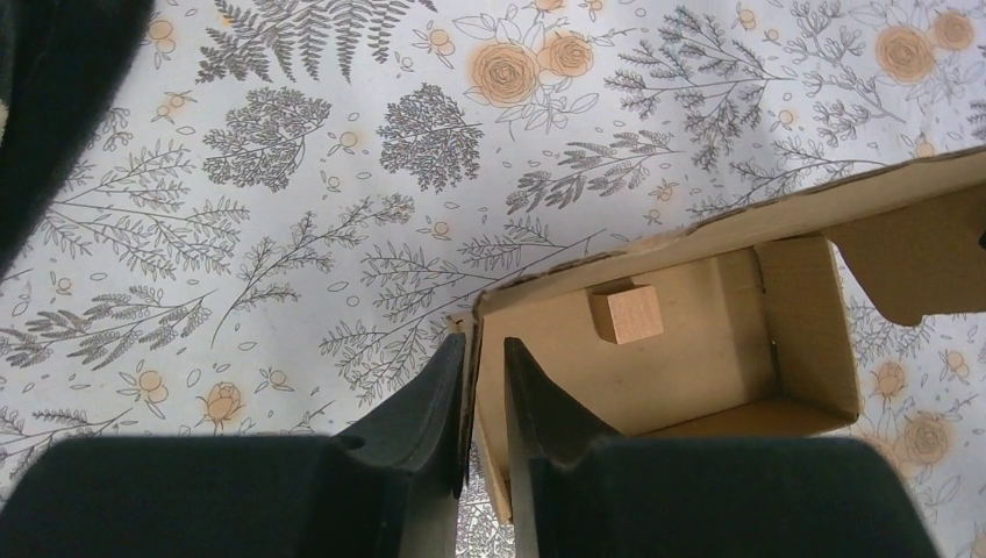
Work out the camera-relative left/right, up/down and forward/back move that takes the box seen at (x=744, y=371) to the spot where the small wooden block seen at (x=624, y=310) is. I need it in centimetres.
left by 7.5; up by 3.6; back by 3.2

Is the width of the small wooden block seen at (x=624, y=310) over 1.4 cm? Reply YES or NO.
YES

